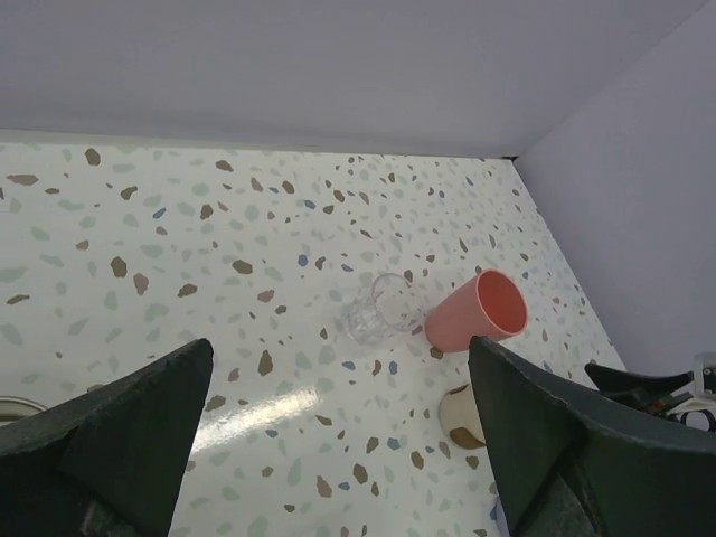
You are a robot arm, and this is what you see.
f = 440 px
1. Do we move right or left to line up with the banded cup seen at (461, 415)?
right
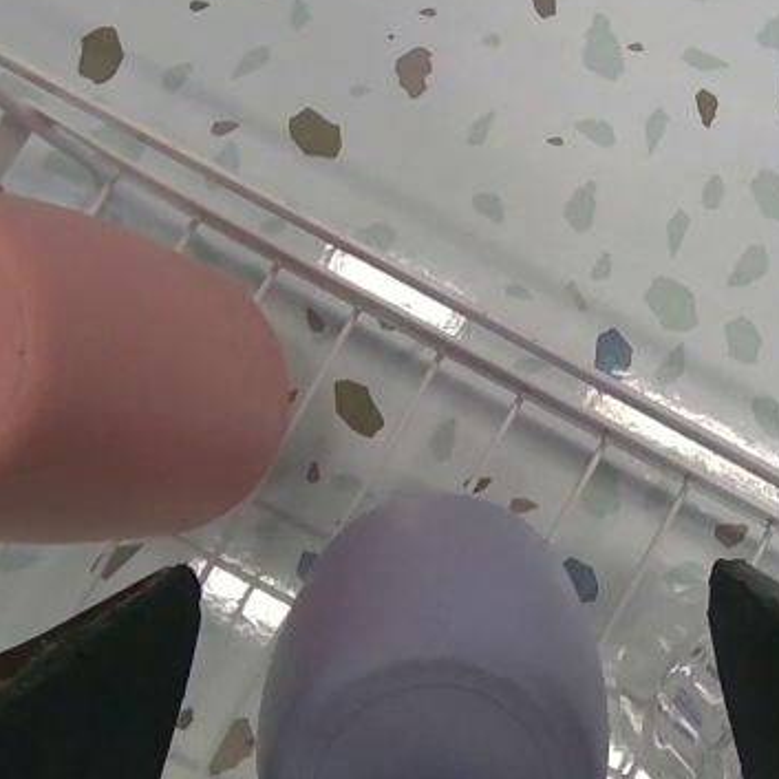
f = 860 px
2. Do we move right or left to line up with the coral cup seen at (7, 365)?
left
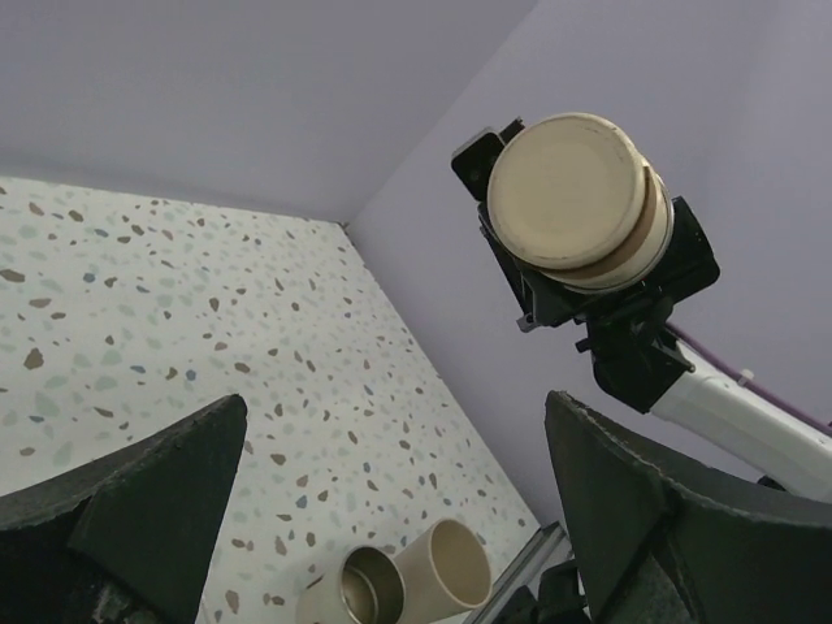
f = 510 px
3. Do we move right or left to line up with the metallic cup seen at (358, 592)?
left
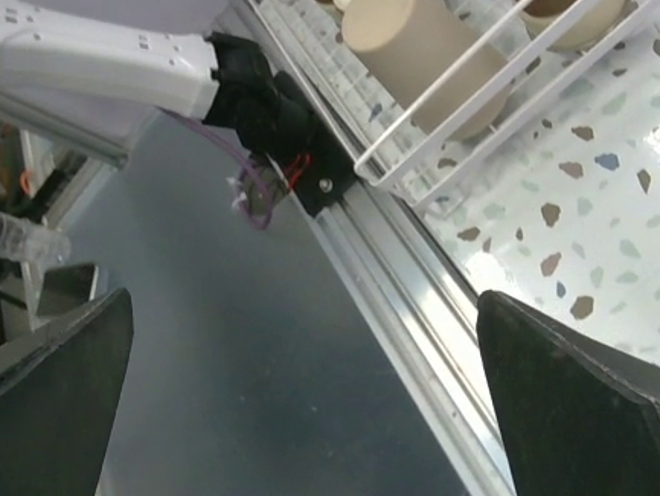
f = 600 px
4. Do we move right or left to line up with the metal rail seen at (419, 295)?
right
